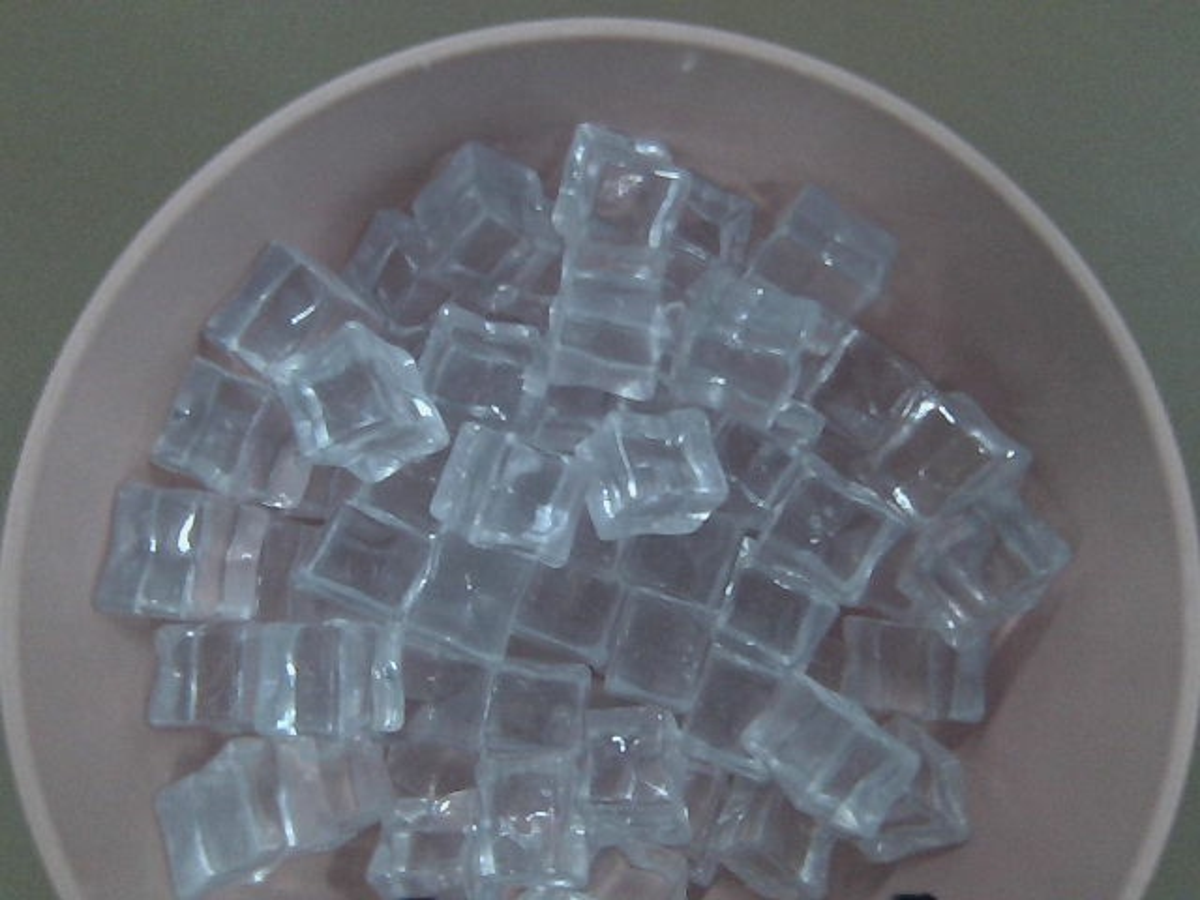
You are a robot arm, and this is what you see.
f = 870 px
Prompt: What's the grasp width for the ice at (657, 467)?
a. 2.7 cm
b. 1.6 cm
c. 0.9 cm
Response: a

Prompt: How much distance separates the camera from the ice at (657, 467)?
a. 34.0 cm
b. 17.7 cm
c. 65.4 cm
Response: b

